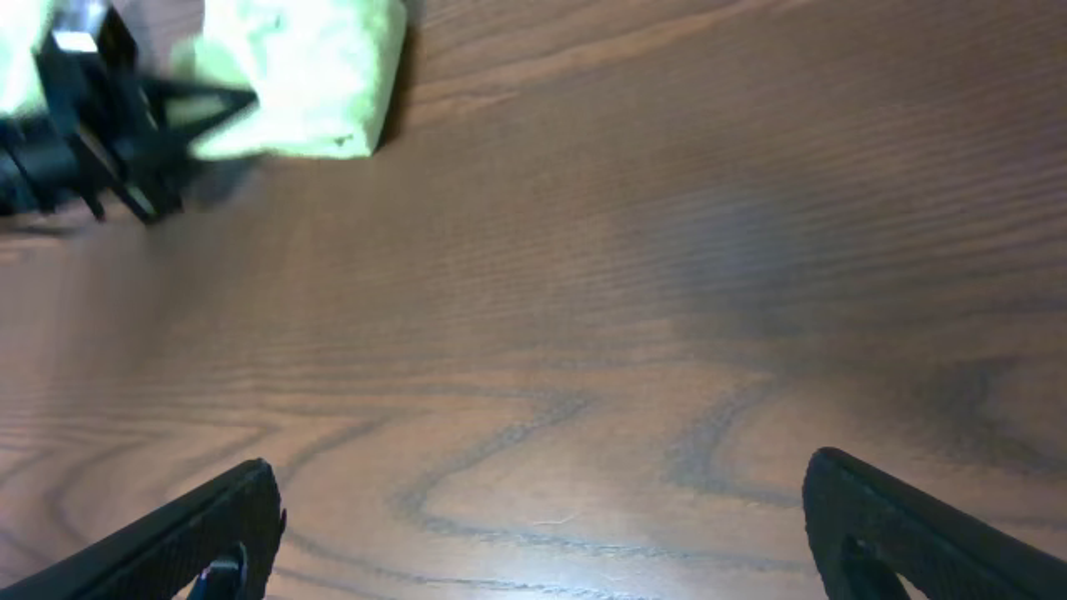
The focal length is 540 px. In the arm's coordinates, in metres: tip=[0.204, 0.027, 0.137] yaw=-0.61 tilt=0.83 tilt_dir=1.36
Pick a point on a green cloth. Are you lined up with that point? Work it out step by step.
Green cloth: at (309, 50)
Spot straight below the gripper: (668, 486)
Offset right in the image ≈ -0.202 m
Offset up in the image ≈ 0.260 m
Image right, in the arm's axes = (cos(yaw), sin(yaw)) = (cos(-0.61), sin(-0.61)) = (0.820, -0.573)
Image up, in the arm's axes = (-sin(yaw), cos(yaw)) = (0.573, 0.820)
Move = offset right * image right + offset up * image up = -0.202 * (0.820, -0.573) + 0.260 * (0.573, 0.820) = (-0.017, 0.329) m
New position = tip + move = (0.204, 0.027) + (-0.017, 0.329) = (0.187, 0.356) m
Length of the move = sqrt((-0.017)^2 + 0.329^2) = 0.329 m
Lined up (within 0.02 m)? 0.329 >= 0.02, so no
